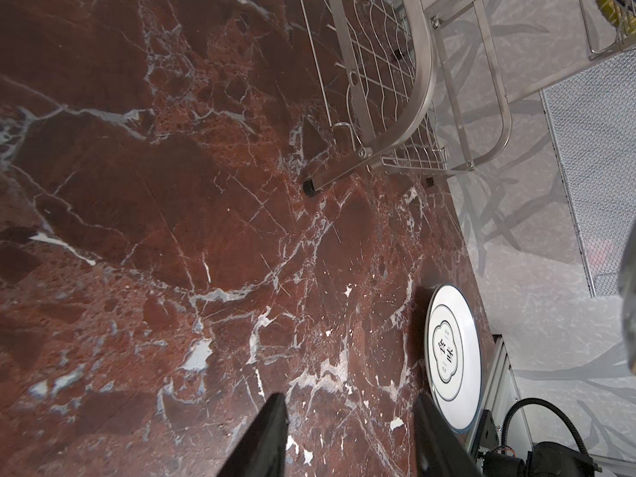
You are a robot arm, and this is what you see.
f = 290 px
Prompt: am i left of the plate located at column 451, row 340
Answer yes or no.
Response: Yes

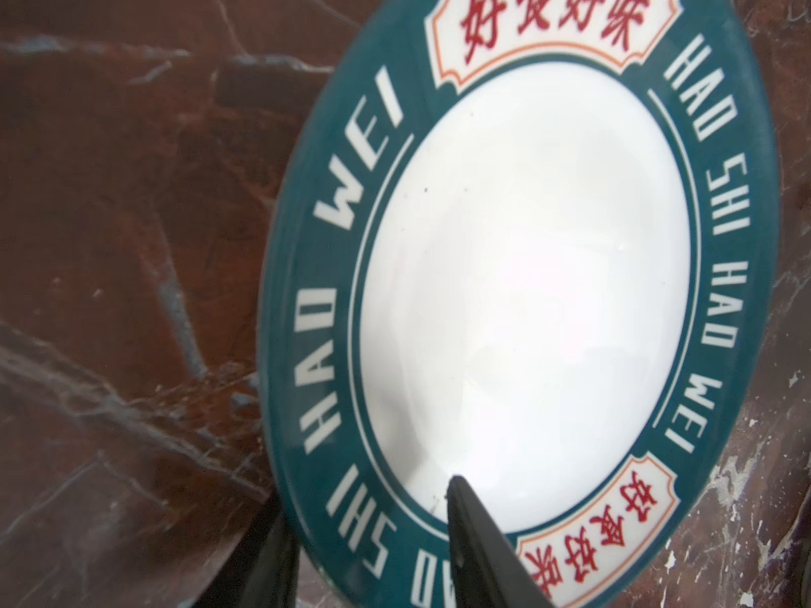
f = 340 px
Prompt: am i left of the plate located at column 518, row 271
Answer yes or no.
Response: Yes

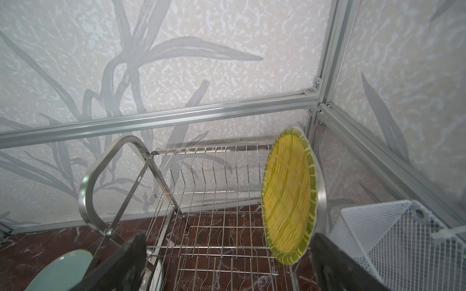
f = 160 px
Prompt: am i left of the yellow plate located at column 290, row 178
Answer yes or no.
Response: Yes

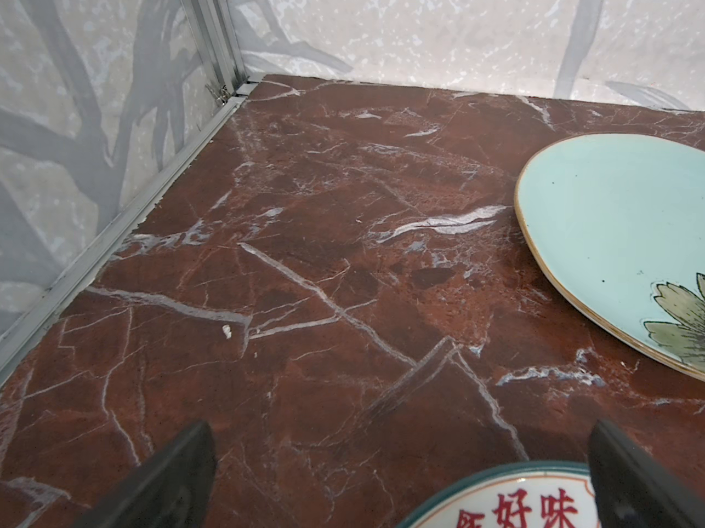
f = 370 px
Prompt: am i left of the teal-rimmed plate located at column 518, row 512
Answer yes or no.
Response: Yes

